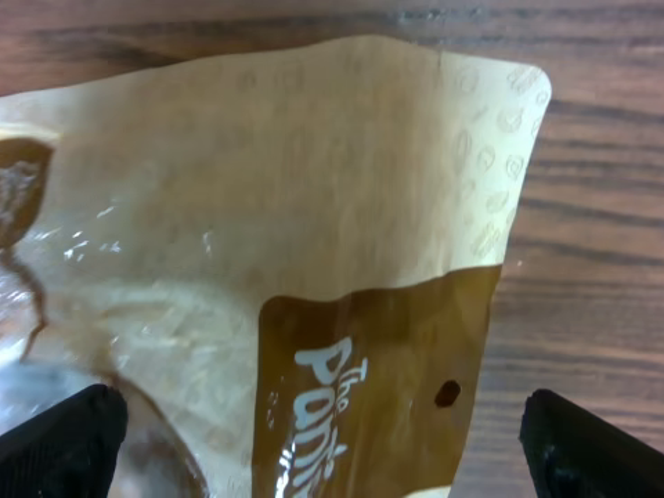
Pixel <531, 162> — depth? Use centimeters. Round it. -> approx. 10 centimeters
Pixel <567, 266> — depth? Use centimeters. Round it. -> approx. 11 centimeters
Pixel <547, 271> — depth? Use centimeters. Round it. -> approx. 11 centimeters
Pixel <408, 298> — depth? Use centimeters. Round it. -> approx. 11 centimeters
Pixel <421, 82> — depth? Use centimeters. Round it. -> approx. 9 centimeters
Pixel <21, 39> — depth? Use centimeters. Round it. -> approx. 9 centimeters
